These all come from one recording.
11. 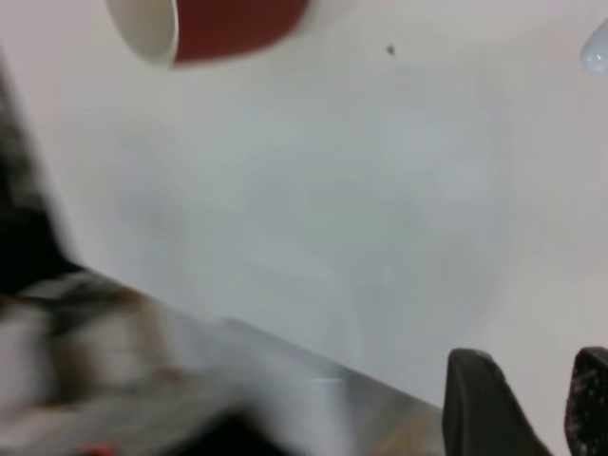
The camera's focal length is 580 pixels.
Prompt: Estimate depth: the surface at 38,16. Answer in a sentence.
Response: The z-distance from the camera to the surface at 38,16 is 24.7 inches.

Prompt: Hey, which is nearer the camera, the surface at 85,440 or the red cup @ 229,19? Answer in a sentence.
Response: Of the two, the surface at 85,440 and the red cup @ 229,19, the one nearest the camera is the red cup @ 229,19.

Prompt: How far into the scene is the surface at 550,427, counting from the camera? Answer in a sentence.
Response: The estimated depth of the surface at 550,427 from the camera is 13.1 inches.

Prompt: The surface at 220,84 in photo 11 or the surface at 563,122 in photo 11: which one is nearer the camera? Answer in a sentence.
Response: Checking the surface at 220,84 in photo 11 against the surface at 563,122 in photo 11, the one with less depth is the surface at 563,122 in photo 11.

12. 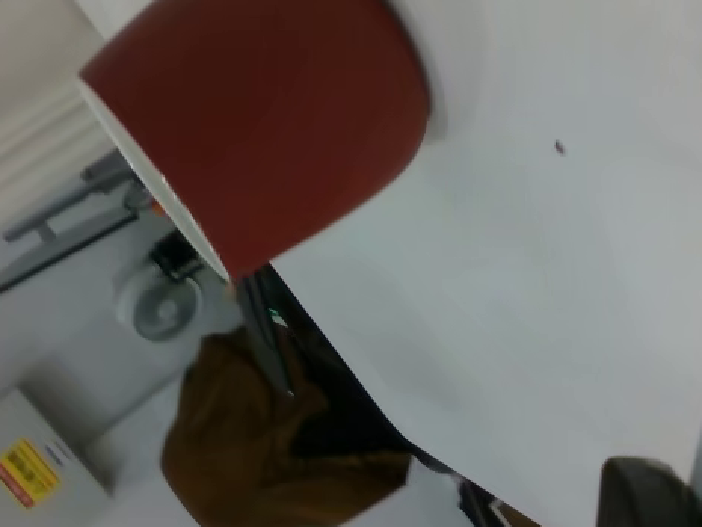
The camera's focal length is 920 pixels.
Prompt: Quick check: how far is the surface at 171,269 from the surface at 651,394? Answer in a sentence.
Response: The surface at 171,269 and the surface at 651,394 are 108.3 inches apart.

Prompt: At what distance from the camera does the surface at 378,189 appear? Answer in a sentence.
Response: From the viewpoint of this photo, the surface at 378,189 is 12.3 inches away.

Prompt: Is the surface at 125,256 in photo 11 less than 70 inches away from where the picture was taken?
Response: Yes.

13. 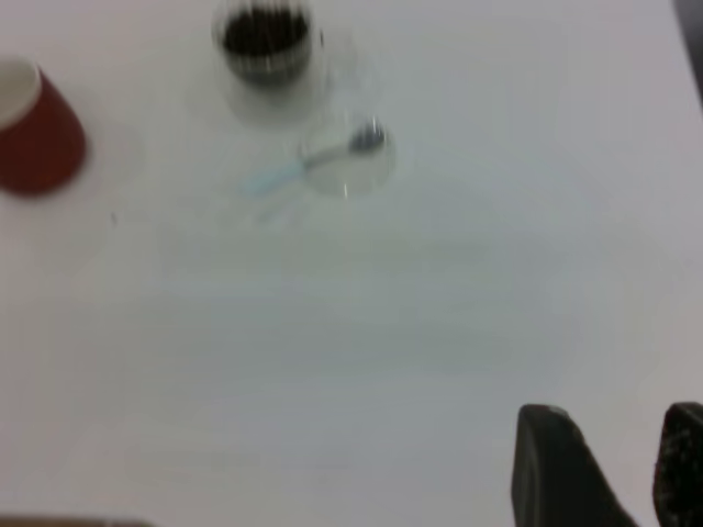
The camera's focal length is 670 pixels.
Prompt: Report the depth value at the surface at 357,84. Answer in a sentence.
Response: The image puts the surface at 357,84 at a depth of 24.4 inches.

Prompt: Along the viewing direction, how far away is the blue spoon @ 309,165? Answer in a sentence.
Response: In this image, the depth of the blue spoon @ 309,165 is roughly 22.8 inches.

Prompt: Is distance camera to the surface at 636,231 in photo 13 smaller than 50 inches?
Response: Yes.

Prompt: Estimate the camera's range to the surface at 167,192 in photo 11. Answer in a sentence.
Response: The surface at 167,192 in photo 11 appears at a camera distance of 22.5 inches.

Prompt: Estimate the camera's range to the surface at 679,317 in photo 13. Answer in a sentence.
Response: The camera is separated from the surface at 679,317 in photo 13 by 19.5 inches.

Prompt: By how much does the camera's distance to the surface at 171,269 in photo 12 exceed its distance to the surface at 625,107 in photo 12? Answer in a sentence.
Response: The depth of the surface at 171,269 in photo 12 exceeds that of the surface at 625,107 in photo 12 by 108.7 inches.

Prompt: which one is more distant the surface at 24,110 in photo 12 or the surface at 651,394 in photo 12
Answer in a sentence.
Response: Of the surface at 24,110 in photo 12 and the surface at 651,394 in photo 12, the camera is farther from the surface at 24,110 in photo 12.

